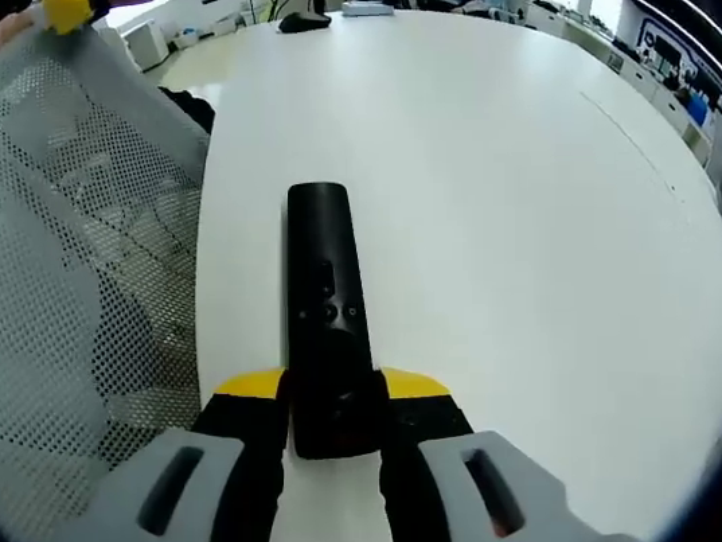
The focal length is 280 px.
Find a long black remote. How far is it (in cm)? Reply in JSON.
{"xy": [330, 366], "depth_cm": 10.9}
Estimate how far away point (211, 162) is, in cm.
22.2
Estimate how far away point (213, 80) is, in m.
2.065
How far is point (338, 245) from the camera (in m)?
0.140
